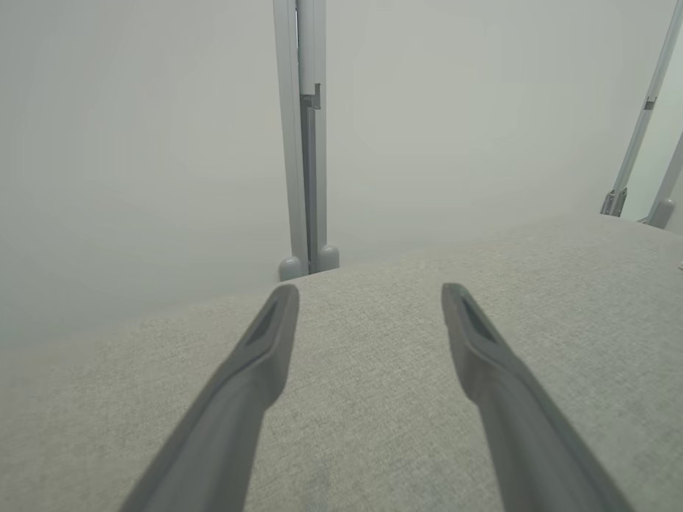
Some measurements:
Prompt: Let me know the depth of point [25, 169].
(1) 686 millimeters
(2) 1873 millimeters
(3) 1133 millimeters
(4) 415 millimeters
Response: 4

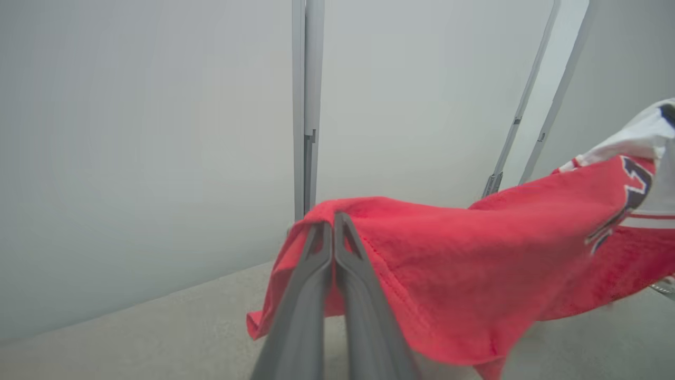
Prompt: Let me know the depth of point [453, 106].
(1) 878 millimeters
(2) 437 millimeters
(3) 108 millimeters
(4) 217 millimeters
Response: 1

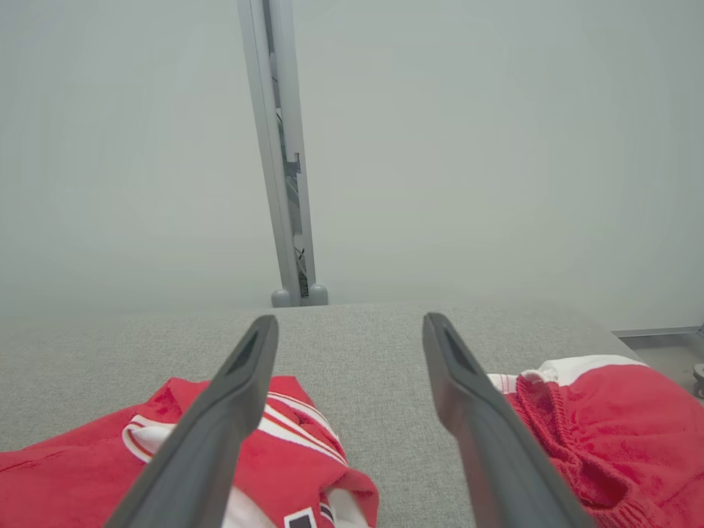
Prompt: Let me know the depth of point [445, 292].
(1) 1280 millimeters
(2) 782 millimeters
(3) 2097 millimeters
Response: 2

